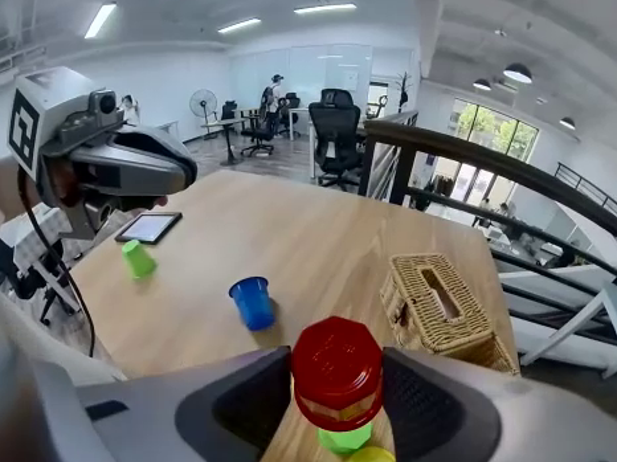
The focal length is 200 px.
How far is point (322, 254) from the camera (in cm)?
49.5
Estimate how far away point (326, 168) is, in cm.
207.5
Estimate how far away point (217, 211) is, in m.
0.613
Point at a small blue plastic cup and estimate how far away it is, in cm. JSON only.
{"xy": [250, 303], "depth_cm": 31.4}
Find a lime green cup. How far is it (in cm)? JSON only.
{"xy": [346, 436], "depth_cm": 17.2}
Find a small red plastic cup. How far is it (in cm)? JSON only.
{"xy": [335, 366], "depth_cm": 9.5}
